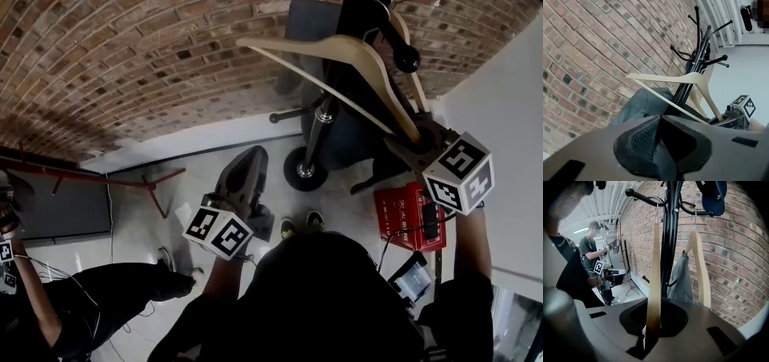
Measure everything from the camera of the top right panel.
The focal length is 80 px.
The range from the camera to the rack at pixel x=696, y=55 is 31.2 cm.
The range from the camera to point x=606, y=20 is 29.0 cm.
The range from the camera to point x=696, y=38 is 73.3 cm.
The range from the camera to point x=690, y=85 is 30.8 cm.
The range from the camera to point x=609, y=15 is 28.7 cm.
